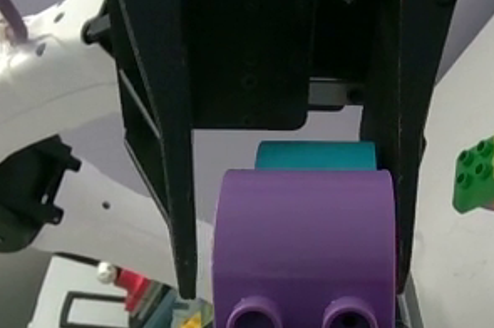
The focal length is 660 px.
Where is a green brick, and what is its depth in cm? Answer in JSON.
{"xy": [476, 191], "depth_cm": 39.6}
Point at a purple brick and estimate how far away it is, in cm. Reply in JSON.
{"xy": [305, 241], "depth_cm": 11.6}
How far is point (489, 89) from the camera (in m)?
0.657
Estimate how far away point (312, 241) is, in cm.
11.6
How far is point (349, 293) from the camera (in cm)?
11.5
